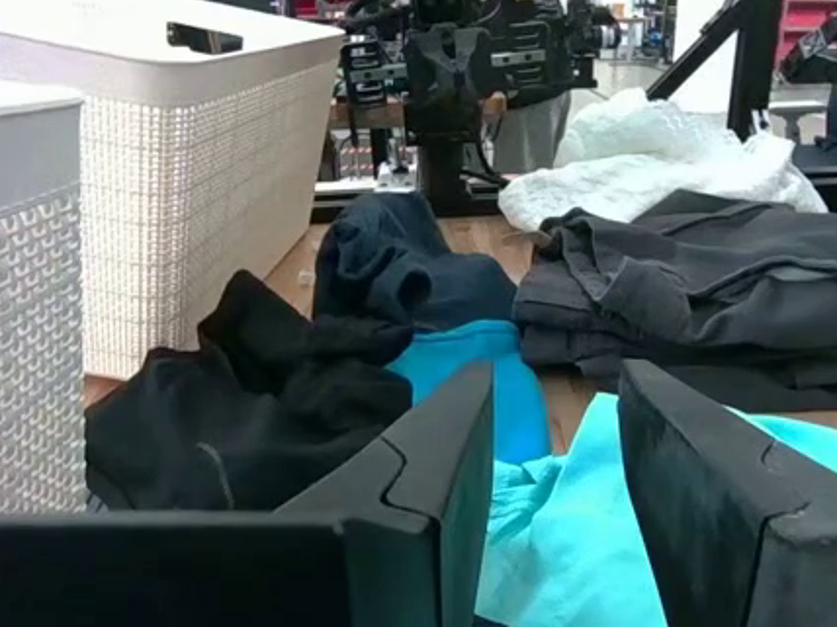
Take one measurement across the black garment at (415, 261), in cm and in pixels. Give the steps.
Real size ≈ 14.5 cm
Edges: (320, 251), (501, 270)
Apparent size = √((501 - 320)² + (270 - 251)²) = 182 px
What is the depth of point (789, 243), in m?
0.46
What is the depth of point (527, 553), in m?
0.23
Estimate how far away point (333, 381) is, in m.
0.33
